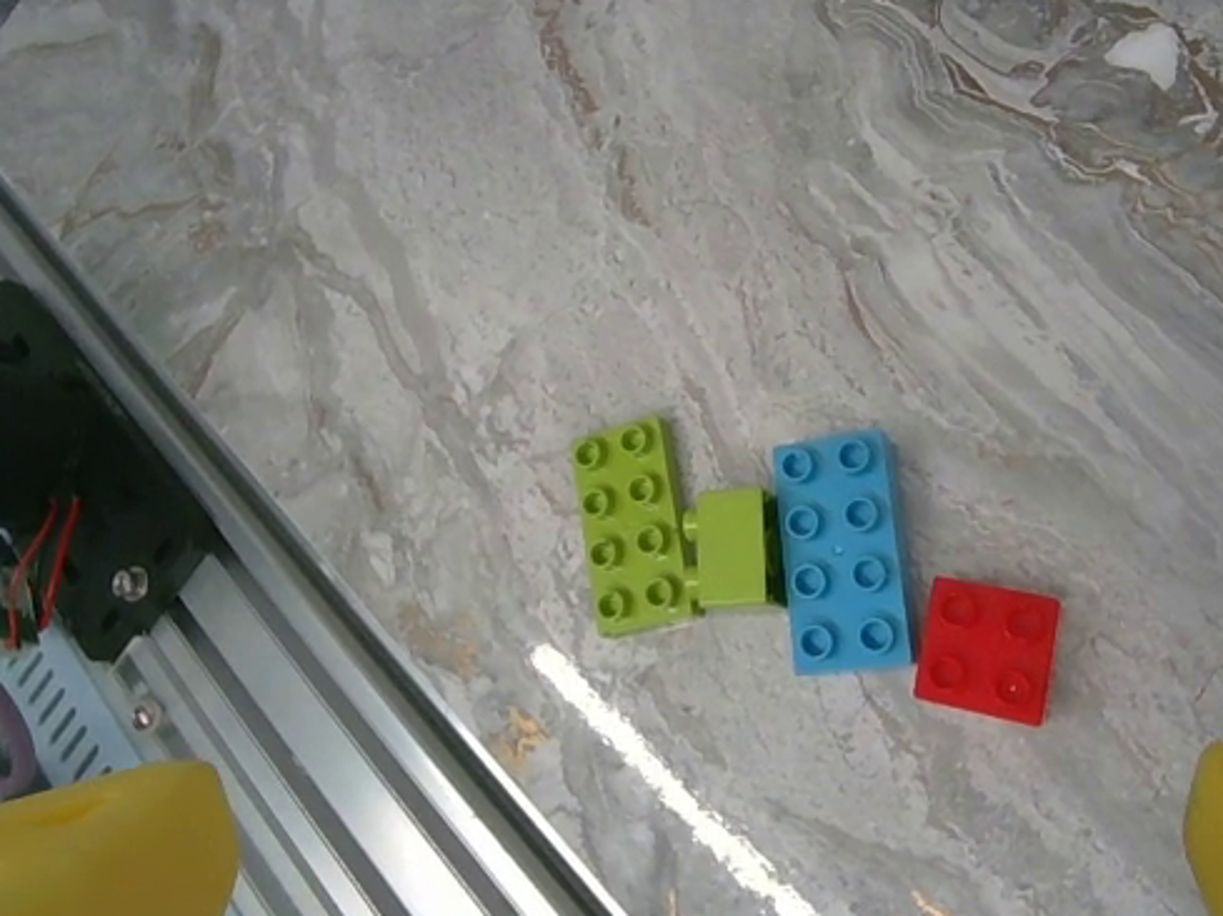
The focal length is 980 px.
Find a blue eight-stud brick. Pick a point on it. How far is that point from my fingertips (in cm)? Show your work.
Where the fingertips would meet: at (709, 799), depth ~ 9.3 cm
Blue eight-stud brick: at (844, 549), depth ~ 26.4 cm
Ahead = object depth - fingertip depth = 26.4 - 9.3 = 17.1 cm
Right of the fingertips ~ 3.8 cm
Down from the fingertips ~ -0.3 cm
Total distance = sqrt(ahead**2 + right**2 + down**2) = sqrt(17.1**2 + 3.8**2 + (-0.3)**2) = 17.5 cm
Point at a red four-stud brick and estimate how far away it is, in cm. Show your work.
Position in the image: (991, 649)
Edge pixels: (920, 638), (1053, 663)
Apparent size = sqrt((1053 - 920)**2 + (663 - 638)**2) = 135 px
Real size ~ 3.2 cm
Distance from the camera = focal length * real size / apparent size = 980 * 3.2 / 135 = 23.2 cm
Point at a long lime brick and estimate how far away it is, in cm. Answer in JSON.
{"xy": [626, 526], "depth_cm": 30.0}
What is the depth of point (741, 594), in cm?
25.9
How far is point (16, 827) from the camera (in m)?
0.076
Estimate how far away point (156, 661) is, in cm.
37.4
